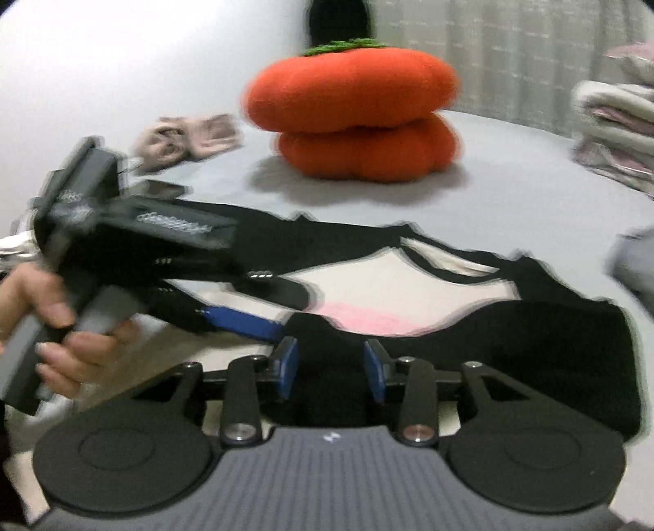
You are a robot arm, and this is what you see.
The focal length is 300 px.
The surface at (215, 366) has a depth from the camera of 208 mm.
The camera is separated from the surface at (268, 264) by 300 mm.
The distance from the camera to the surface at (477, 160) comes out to 562 mm.
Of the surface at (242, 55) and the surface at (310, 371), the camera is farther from the surface at (242, 55).
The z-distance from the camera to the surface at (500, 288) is 240 mm.
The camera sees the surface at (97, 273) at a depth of 144 mm.
